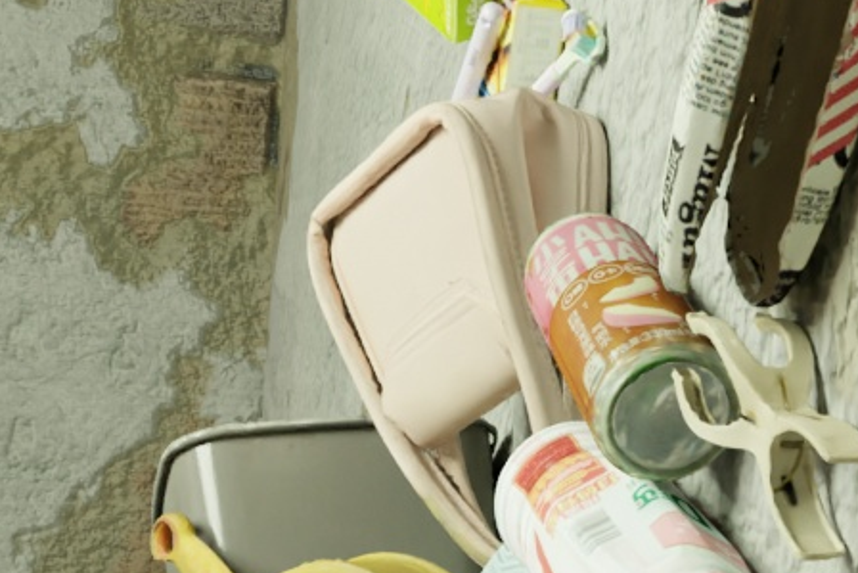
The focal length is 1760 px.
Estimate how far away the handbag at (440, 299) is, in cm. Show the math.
Endpoints: (542, 95), (466, 554)
Physical size ~ 23.3 cm
Apparent size = sqrt((542 - 466)**2 + (554 - 95)**2) = 465 px
Distance = focal length * physical size / apparent size = 1760 * 23.3 / 465 = 88.2 cm
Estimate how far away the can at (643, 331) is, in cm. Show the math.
Endpoints: (558, 220), (699, 470)
Physical size ~ 11.4 cm
Apparent size = sqrt((699 - 558)**2 + (470 - 220)**2) = 287 px
Distance = focal length * physical size / apparent size = 1760 * 11.4 / 287 = 69.9 cm
